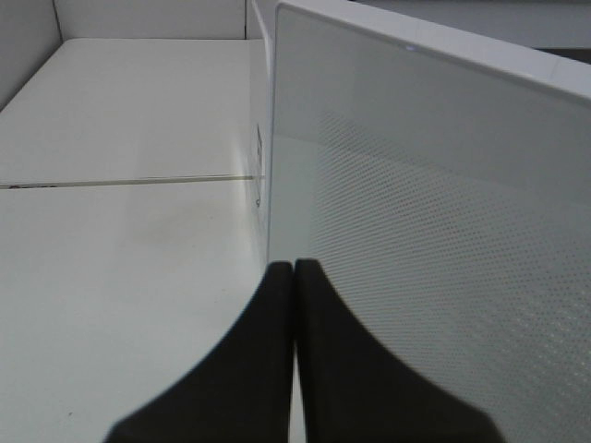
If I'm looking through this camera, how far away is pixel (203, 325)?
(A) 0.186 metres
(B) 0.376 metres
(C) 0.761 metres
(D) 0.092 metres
B
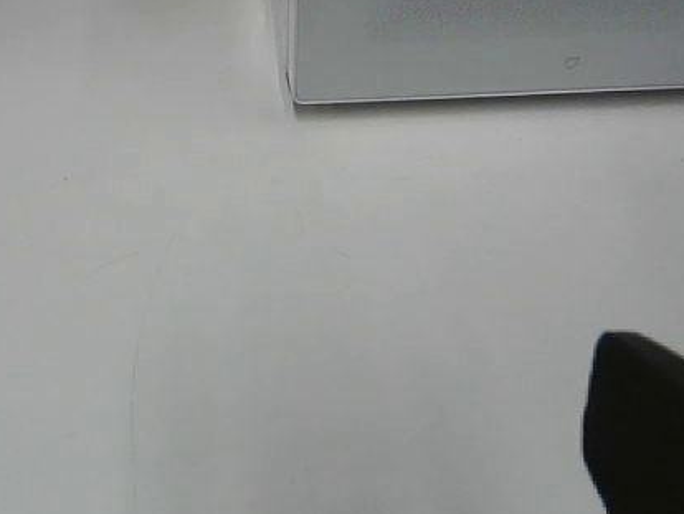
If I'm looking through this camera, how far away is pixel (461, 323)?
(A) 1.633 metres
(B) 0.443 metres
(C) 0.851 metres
B
